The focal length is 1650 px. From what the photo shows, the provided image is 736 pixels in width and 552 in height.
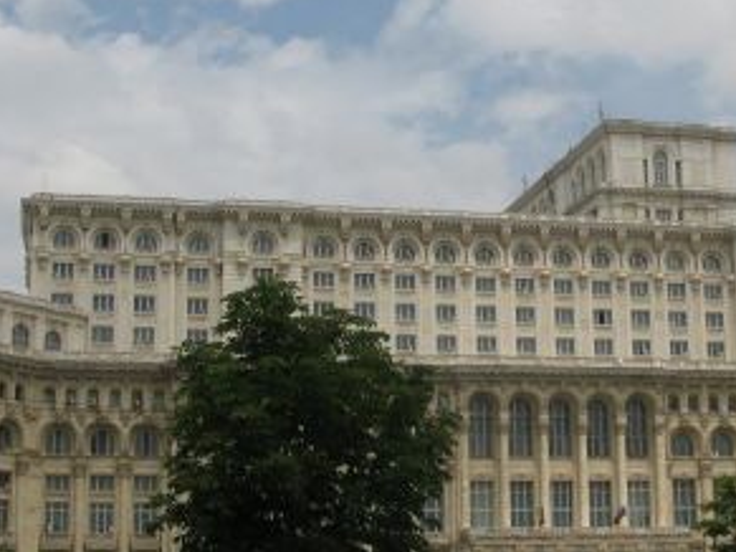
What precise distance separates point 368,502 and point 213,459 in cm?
343

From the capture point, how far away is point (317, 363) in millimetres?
35318

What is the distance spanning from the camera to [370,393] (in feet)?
118

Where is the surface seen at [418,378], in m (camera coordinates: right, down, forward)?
(1.16, 2.33, 37.46)

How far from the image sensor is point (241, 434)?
114ft

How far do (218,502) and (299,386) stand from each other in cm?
294

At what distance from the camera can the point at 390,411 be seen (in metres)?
36.1

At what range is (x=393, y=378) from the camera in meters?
36.3

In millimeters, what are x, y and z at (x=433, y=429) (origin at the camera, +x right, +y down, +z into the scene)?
(1470, 3409, 36728)

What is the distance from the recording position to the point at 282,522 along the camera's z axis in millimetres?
35091

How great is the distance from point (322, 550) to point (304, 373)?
12.2 feet

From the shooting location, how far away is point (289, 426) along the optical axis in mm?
35426

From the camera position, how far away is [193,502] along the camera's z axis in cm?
3537

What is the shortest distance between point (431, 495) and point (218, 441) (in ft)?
16.6

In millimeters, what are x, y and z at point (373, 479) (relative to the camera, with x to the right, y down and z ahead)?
(120, 4405, 35803)

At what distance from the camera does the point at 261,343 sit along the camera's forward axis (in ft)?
120

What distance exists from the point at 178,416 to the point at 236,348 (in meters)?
2.10

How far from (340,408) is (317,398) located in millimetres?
560
